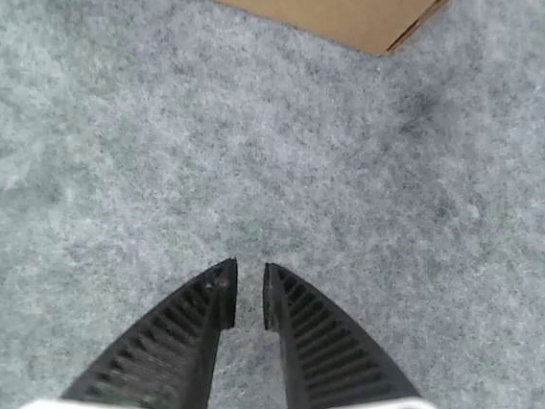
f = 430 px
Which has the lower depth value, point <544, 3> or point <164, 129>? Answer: point <164, 129>
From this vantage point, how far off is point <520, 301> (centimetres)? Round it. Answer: 23 centimeters
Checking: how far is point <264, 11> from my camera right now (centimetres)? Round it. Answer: 20 centimeters
